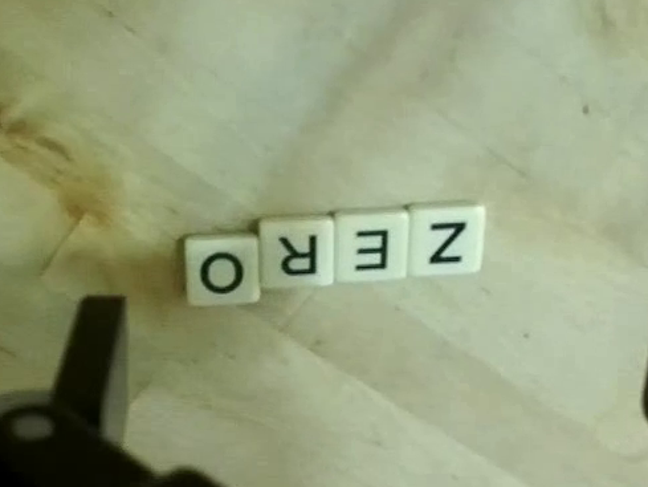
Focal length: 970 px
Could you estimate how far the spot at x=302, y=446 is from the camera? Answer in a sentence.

Measured from the camera, the spot at x=302, y=446 is 0.277 m away.

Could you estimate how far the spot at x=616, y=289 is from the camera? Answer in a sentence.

Measured from the camera, the spot at x=616, y=289 is 0.268 m away.

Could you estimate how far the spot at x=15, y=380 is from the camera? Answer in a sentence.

Measured from the camera, the spot at x=15, y=380 is 0.254 m away.

